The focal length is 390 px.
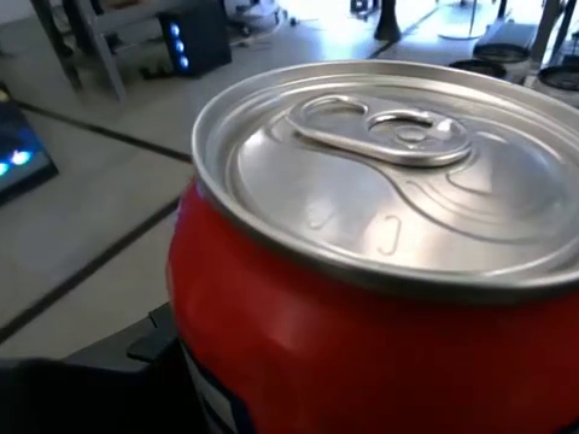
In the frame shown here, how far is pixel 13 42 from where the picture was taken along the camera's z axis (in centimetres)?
391.6

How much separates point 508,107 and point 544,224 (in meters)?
0.041

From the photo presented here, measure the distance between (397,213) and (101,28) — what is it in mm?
3181

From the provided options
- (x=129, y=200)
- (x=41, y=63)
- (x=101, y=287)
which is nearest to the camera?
(x=101, y=287)

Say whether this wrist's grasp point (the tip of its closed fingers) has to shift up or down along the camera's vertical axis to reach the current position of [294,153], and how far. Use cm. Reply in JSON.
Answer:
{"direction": "up", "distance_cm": 3.3}

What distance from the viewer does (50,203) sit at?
6.762ft

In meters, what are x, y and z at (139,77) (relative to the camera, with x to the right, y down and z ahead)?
(-1.232, -1.151, 3.337)

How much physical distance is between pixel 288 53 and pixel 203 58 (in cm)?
73.6

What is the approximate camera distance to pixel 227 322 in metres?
0.063

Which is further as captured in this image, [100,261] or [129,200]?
[129,200]

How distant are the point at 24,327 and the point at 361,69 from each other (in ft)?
5.569

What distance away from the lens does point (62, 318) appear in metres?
1.464

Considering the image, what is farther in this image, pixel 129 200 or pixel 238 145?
pixel 129 200

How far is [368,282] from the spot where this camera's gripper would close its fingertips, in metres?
0.054

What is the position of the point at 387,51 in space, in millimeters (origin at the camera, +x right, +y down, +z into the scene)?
(821, -1379, 3193)

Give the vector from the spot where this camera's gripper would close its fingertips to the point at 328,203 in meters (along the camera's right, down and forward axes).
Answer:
(-0.012, -0.023, -0.038)

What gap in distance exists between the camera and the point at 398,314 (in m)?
0.056

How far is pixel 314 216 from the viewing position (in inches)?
2.66

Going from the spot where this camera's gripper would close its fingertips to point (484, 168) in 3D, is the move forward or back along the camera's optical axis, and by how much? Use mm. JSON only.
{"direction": "back", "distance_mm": 31}

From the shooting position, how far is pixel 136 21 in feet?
9.287

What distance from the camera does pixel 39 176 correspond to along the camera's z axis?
224.6 centimetres

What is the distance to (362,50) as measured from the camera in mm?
3283

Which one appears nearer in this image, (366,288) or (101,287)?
(366,288)

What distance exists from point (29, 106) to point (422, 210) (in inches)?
146.87

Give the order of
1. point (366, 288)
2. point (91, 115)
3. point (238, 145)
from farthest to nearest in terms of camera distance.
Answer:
1. point (91, 115)
2. point (238, 145)
3. point (366, 288)

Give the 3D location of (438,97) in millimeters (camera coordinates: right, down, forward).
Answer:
(40, -32, 102)

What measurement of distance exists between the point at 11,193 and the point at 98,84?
1508 millimetres
